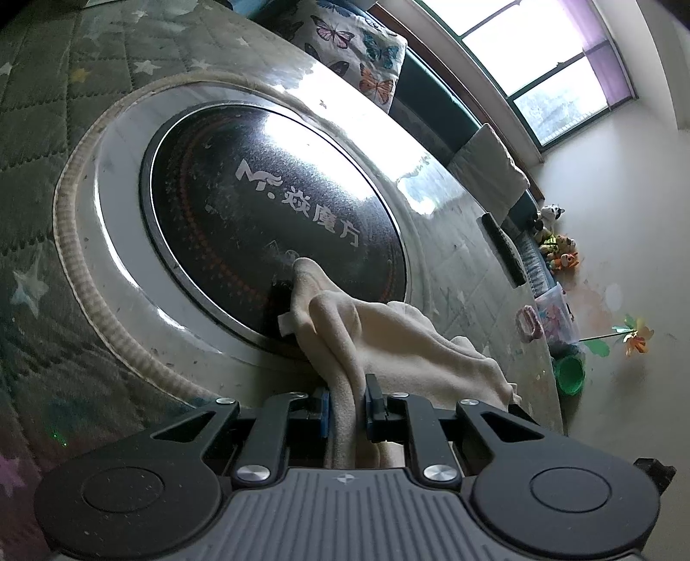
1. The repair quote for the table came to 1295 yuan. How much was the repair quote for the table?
The repair quote was 1295 yuan.
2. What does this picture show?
A black gripper is at a piece of cream fabric lying on a table with a round black cooktop set into it.
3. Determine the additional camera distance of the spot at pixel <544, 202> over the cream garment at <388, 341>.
The spot at pixel <544, 202> is 2.08 m farther back.
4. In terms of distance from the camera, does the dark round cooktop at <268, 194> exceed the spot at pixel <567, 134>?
no
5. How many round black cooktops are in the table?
One
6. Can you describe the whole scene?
A cream cloth lies on a shiny table beside a round black cooktop, with a black gripper in the foreground. Part of the table has a quilted look with star shapes. Behind it are cushions, a bright window, a pale wall and a colourful pinwheel.
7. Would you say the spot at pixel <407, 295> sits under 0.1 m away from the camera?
no
